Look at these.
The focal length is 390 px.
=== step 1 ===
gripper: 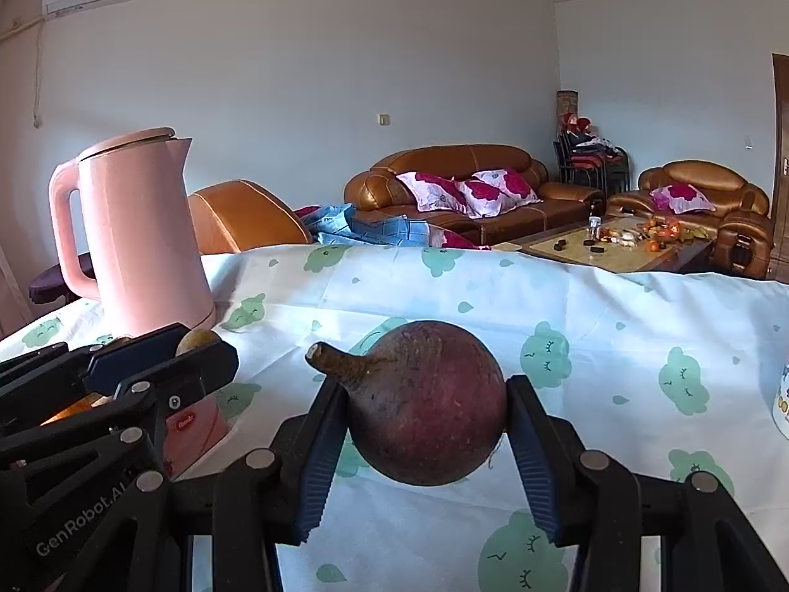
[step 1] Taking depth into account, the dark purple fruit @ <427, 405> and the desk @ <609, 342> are 10.2 inches apart.
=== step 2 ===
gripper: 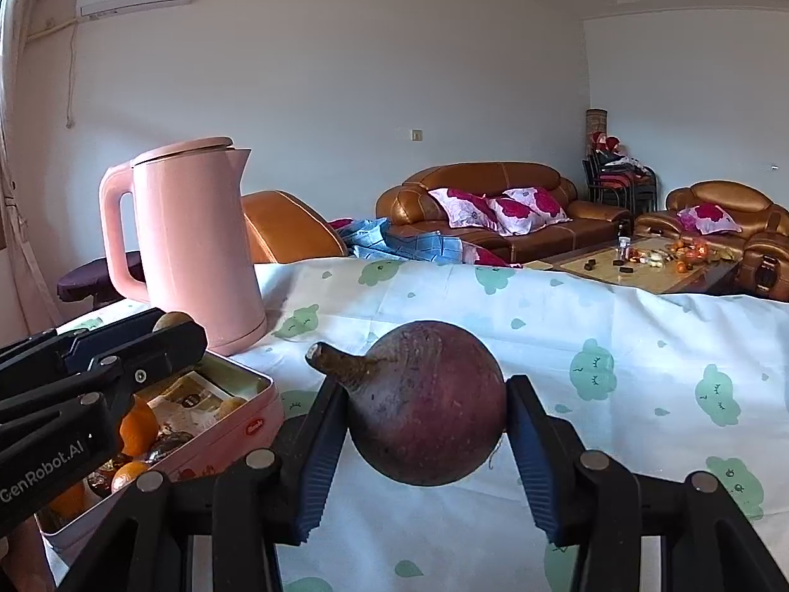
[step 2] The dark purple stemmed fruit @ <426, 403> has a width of 1.8 inches.
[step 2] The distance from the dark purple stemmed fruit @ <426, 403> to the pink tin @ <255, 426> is 7.2 inches.
